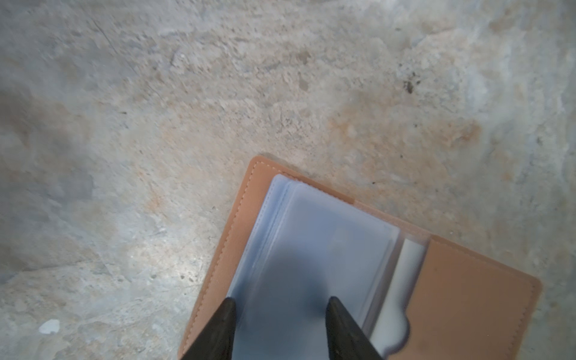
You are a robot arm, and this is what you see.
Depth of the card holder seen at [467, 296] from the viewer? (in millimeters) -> about 113 millimeters
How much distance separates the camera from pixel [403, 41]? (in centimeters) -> about 11.1 centimeters
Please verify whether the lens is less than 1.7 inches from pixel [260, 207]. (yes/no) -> no
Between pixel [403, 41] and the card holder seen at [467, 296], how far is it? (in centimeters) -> about 13.7 centimeters
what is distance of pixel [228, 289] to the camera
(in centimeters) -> about 10.4 centimeters
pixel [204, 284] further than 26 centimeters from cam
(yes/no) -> no
